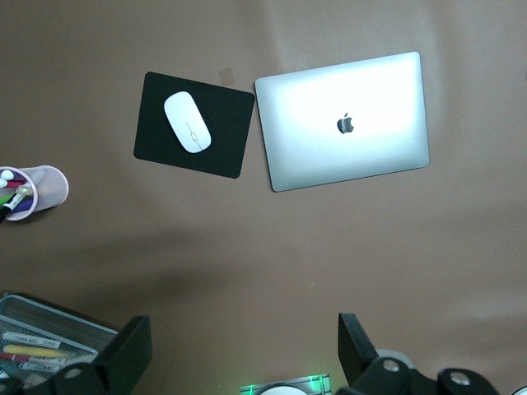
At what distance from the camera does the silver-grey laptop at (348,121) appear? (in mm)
Somewhere near 592 millimetres.
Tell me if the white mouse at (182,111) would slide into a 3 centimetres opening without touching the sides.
no
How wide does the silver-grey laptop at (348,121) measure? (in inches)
Roughly 8.3 inches.
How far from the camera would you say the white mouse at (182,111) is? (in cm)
About 57.4 centimetres.
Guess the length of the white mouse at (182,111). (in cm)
11.3 centimetres end to end.
